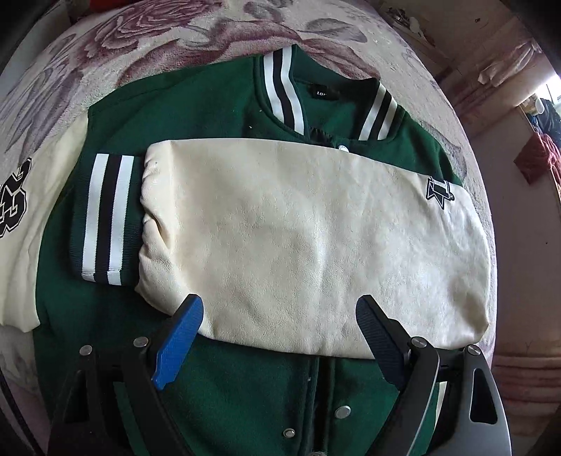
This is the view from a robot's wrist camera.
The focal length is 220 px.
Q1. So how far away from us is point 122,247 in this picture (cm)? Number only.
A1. 13.9

